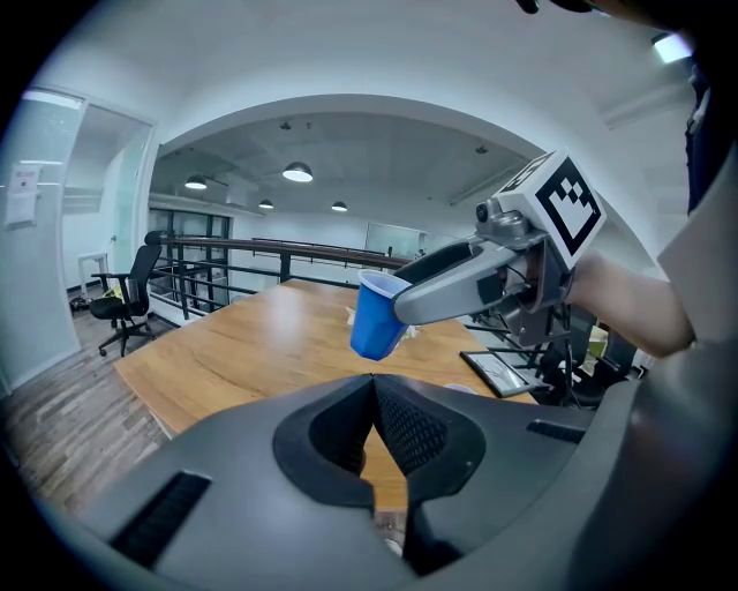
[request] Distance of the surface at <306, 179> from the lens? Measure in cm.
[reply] about 268 centimetres
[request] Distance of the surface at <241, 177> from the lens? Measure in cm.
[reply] about 374 centimetres
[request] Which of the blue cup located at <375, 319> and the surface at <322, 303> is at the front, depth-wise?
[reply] the blue cup located at <375, 319>
